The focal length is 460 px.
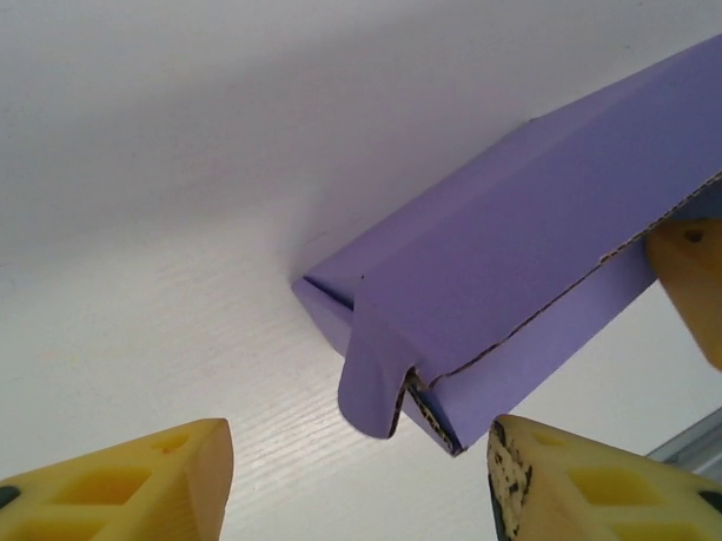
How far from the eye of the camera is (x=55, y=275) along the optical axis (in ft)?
0.59

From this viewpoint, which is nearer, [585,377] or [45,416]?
[45,416]

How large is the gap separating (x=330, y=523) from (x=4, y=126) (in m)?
0.22

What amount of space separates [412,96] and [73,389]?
0.20 m

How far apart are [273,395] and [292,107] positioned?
0.13 m

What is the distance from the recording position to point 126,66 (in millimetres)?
182

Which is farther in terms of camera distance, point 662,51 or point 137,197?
point 662,51

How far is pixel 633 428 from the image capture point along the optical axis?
283 mm

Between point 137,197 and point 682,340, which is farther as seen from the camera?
point 682,340

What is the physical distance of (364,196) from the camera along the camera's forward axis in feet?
0.72

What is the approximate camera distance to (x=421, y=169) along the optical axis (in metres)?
0.23

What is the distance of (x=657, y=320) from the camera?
283 mm

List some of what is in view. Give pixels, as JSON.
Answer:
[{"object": "box", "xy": [511, 282]}]

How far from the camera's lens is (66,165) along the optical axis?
178 millimetres

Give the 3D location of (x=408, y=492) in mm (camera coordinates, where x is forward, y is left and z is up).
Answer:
(237, -24, -114)

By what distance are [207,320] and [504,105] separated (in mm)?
181

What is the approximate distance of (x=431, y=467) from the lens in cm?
24.0

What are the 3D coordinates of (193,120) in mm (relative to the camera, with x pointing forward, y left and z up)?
(192, 70, 63)
